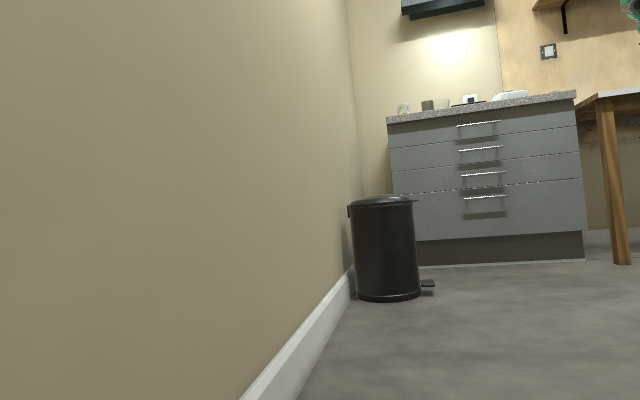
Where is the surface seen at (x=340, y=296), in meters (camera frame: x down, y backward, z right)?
(0.318, -1.150, 0.068)

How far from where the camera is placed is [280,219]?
699 millimetres

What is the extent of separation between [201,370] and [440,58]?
230.0 centimetres

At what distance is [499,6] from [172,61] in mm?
2369

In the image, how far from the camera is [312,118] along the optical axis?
1059 millimetres

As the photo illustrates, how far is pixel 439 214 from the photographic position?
5.748 ft

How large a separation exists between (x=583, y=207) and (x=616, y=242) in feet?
0.631

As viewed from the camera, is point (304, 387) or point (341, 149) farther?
point (341, 149)

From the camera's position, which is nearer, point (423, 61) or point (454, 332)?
point (454, 332)

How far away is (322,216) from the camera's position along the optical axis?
1066 mm

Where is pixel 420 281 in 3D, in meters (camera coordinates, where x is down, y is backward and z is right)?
(0.314, -1.345, 0.387)

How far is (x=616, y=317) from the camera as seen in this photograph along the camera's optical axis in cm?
91.2

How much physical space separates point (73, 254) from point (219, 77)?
1.087 ft

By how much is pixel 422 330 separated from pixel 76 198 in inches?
35.15

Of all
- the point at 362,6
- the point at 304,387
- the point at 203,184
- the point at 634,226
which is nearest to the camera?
the point at 203,184

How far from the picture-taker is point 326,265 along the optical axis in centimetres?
105.7

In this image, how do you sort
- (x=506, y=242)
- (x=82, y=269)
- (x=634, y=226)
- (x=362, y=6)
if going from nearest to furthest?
(x=82, y=269), (x=506, y=242), (x=634, y=226), (x=362, y=6)

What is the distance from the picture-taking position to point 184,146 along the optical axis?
406 millimetres

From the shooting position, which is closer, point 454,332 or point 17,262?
point 17,262

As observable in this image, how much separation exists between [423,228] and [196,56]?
152.2 centimetres

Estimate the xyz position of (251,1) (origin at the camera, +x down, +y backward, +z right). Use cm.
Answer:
(-37.4, -65.7, -12.9)

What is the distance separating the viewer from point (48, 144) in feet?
0.811

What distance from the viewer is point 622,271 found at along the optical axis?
1392 mm
